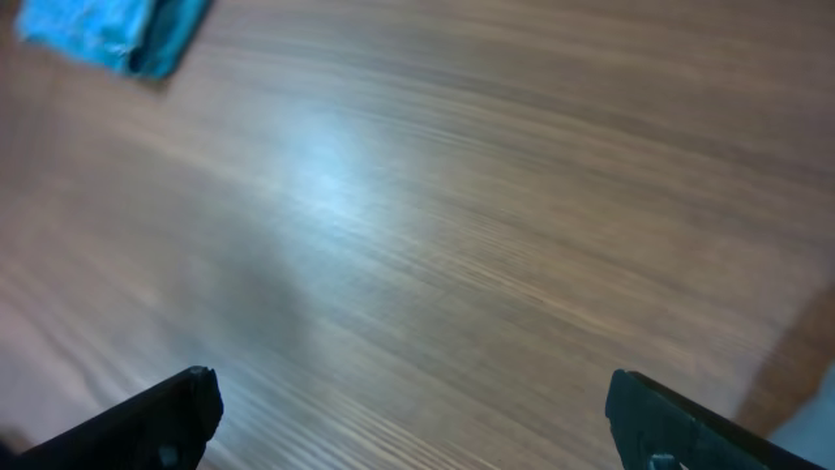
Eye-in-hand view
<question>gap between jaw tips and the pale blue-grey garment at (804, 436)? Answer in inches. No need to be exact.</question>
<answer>approximately 12 in</answer>
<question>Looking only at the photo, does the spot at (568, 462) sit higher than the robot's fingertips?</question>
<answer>no</answer>
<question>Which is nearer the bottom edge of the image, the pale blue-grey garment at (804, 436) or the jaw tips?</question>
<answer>the pale blue-grey garment at (804, 436)</answer>
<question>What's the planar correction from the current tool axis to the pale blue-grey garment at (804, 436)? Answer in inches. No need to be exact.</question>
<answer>right by 9 in / down by 6 in</answer>
